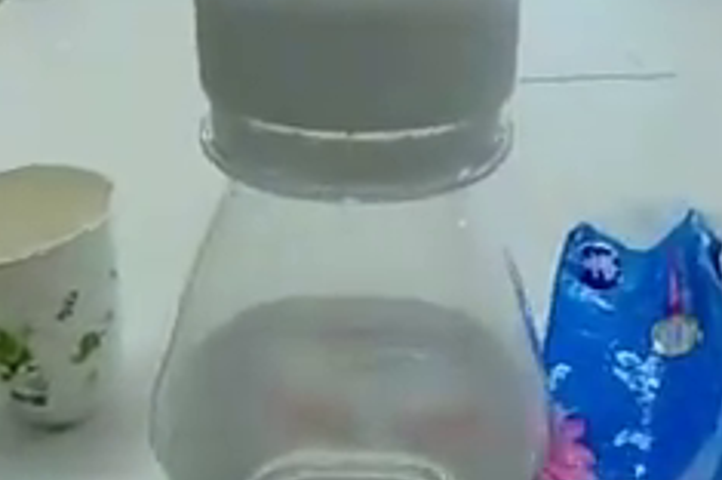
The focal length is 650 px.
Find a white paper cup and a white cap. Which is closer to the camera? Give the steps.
White paper cup: pixel (16, 290), depth ≈ 17.8 cm
White cap: pixel (357, 53), depth ≈ 5.2 cm
Depths: 5.2 < 17.8
Closer: white cap
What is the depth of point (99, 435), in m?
0.218
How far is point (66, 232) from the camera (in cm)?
22.2
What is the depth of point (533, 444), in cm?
8.2
